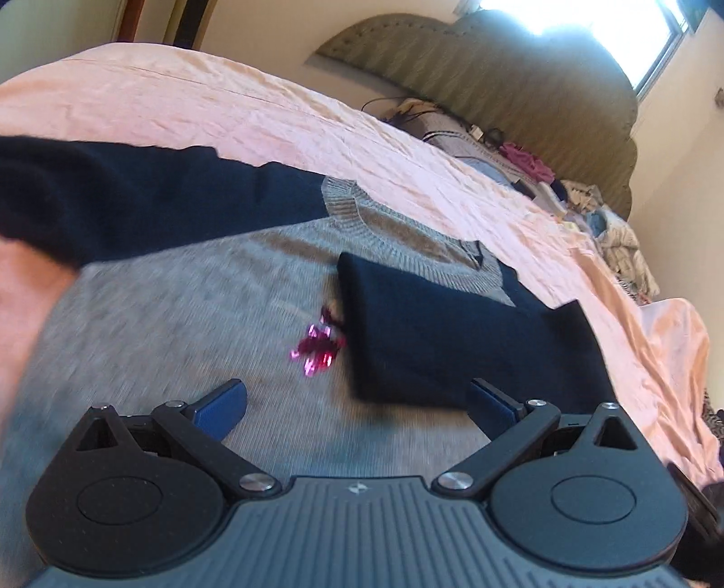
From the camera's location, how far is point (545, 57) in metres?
0.96

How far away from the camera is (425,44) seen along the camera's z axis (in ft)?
3.13

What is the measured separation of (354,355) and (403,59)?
1.23m

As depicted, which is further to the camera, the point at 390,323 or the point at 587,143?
the point at 587,143

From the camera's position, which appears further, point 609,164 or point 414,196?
point 609,164

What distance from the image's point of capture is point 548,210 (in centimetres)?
93.5

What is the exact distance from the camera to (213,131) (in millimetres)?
284

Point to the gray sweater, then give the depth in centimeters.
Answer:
[181,317], 15.3 centimeters

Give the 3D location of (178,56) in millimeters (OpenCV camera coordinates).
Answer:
(-292, -402, 391)

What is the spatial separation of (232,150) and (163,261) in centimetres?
16.1

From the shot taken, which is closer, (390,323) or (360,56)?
(390,323)

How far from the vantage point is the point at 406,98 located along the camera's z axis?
3.691ft

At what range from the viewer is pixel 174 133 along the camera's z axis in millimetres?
253

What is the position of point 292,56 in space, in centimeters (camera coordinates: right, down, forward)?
(-22.8, -87.7, 96.9)

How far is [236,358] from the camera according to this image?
0.510 ft

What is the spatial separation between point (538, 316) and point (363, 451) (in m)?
0.26

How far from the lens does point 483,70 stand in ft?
3.39

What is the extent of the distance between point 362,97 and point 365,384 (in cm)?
125.9
